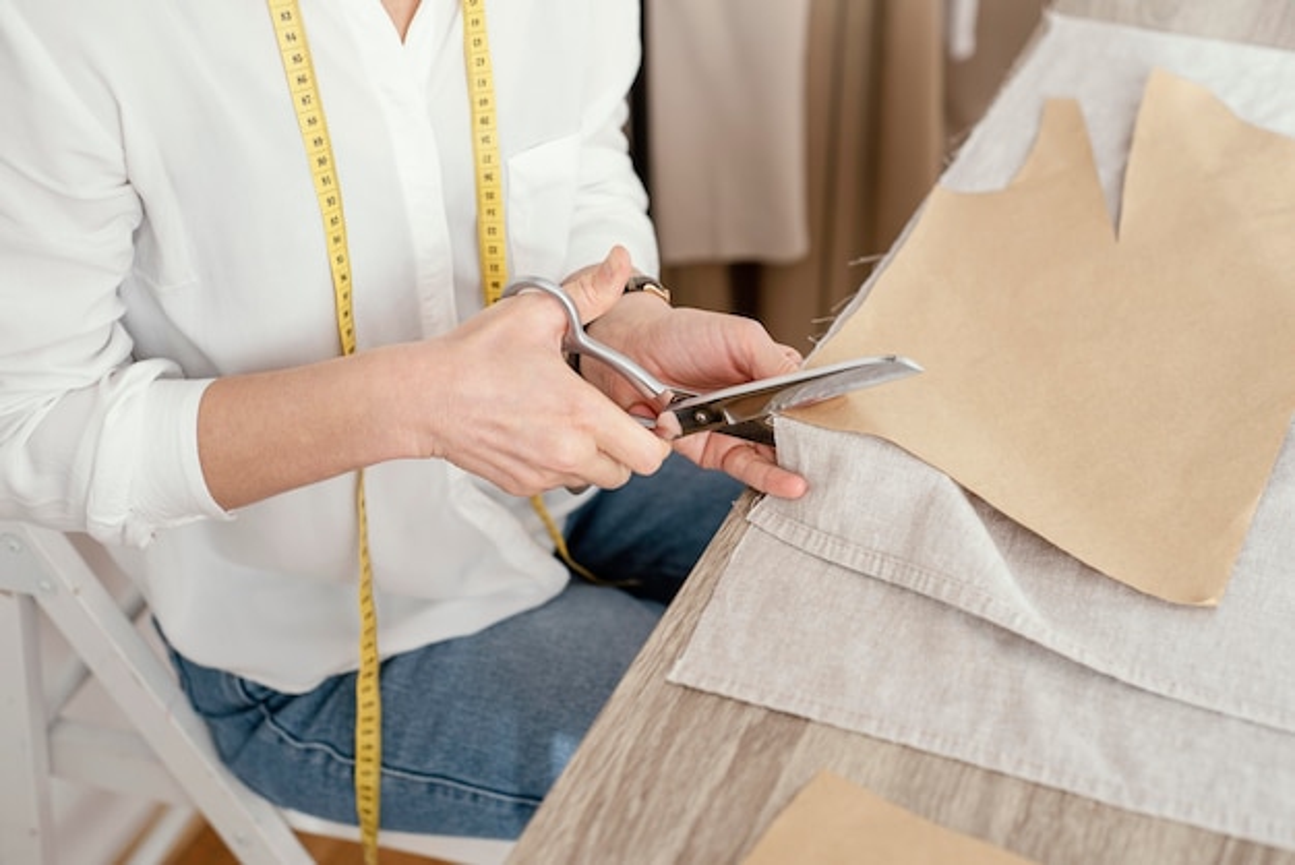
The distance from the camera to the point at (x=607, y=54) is 1.36 m.
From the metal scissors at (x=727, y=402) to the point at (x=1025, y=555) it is 0.17 m.
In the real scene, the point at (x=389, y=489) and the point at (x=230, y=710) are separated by 0.19 m, point to point.
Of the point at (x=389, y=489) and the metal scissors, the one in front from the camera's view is the metal scissors.
